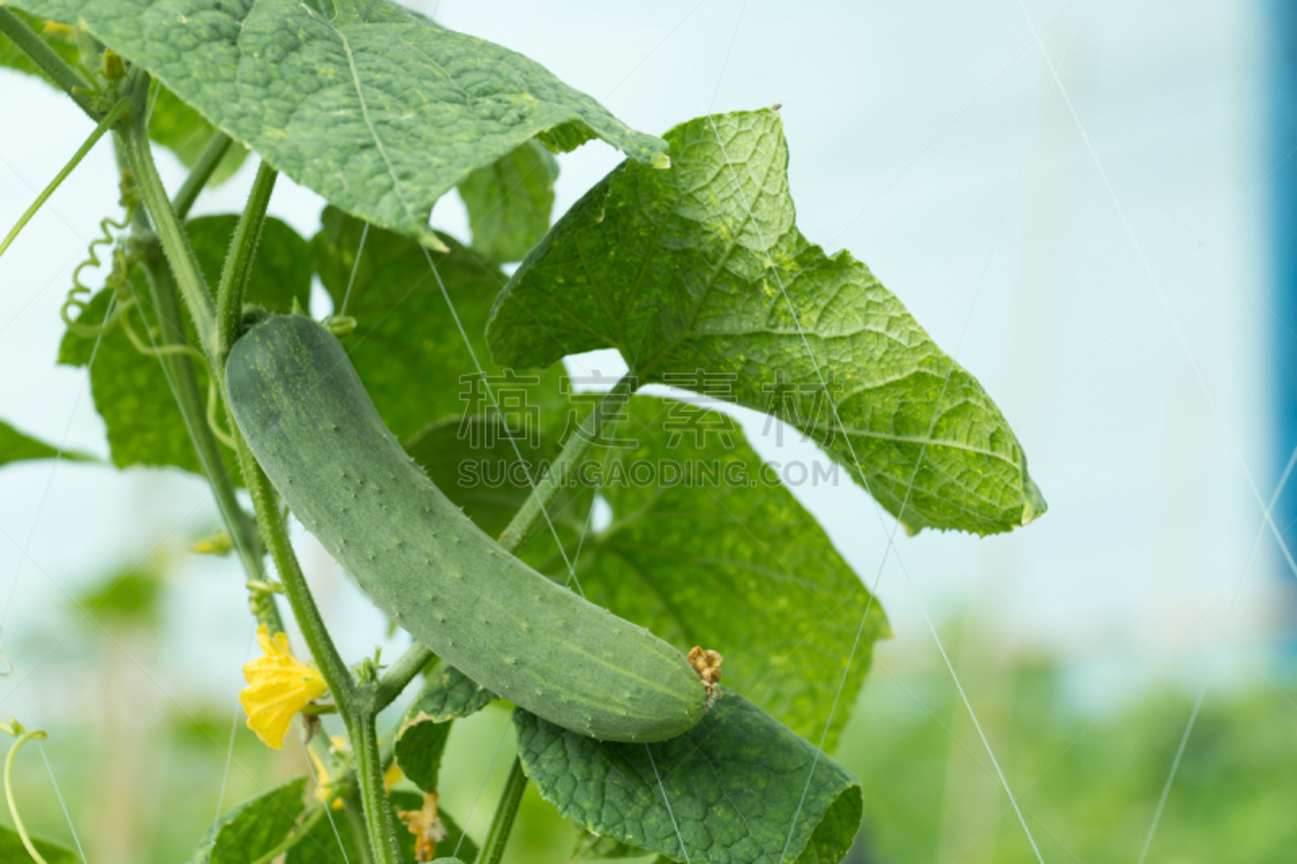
[request] Is the surface at (x=756, y=645) set back farther from the camera than the cucumber at (x=443, y=551)? (yes/no)
[reply] Yes.
[request] Is the yellow flower at (x=278, y=688) set back farther from the camera than the surface at (x=282, y=278)? (yes/no)
[reply] No.
[request] What depth does the camera see the green leaf at (x=746, y=329) at?
[reply] ~355 millimetres.
[request] Distance of the surface at (x=122, y=112) from the lens?
[reply] ~332 millimetres.
[request] How far away does the surface at (x=370, y=474) sit from the point where this was shot?
[reply] ~329 millimetres.
